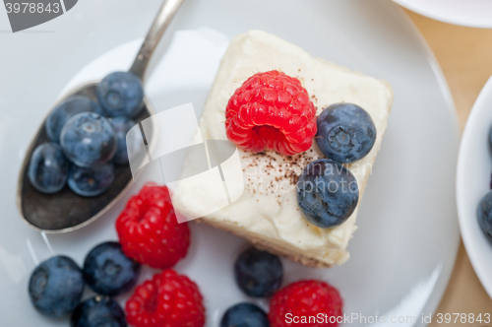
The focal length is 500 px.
A gripper closing on the cheesecake slice seen at (279, 170) needs an opening of about 48 mm.
Measured point to point, the cheesecake slice seen at (279, 170) and the blueberry seen at (327, 193) are 18 mm apart.
The estimated width of the red raspberry seen at (271, 114) is 22 mm.
Side to side, the width of the blueberry seen at (327, 193) is about 17 mm.
